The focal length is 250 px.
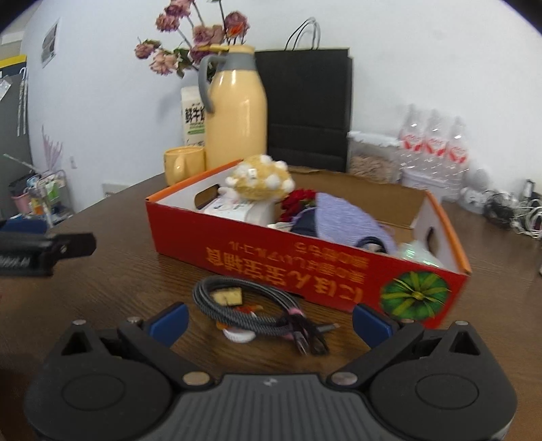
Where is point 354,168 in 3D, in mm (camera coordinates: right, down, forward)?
(188, -172, 533)

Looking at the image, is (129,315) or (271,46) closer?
(129,315)

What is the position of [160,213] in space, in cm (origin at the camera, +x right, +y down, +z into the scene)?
(-12.0, -3.4, 25.3)

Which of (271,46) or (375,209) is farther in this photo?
(271,46)

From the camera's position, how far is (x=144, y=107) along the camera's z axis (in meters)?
0.817

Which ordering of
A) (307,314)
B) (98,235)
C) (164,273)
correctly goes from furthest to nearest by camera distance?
(98,235)
(164,273)
(307,314)

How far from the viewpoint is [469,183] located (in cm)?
48.8

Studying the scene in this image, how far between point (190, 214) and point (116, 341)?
172 mm

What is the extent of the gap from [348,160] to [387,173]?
0.101 meters

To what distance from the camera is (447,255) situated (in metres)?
0.201

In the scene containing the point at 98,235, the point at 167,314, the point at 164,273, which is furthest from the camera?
the point at 98,235

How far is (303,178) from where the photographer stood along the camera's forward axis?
0.408 m

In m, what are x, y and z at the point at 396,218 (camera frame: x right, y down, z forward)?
(0.202, -0.042, 0.373)

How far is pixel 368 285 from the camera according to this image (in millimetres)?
194

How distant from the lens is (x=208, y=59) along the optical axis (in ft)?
1.242

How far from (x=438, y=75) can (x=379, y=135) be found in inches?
10.05

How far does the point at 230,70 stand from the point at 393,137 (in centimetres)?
41.1

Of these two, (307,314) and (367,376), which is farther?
(307,314)

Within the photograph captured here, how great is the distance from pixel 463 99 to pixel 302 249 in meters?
0.645

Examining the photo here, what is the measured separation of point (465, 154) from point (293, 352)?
616 millimetres

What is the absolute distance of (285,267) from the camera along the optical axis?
0.219 meters

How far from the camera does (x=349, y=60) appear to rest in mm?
430

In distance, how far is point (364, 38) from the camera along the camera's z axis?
45.8cm
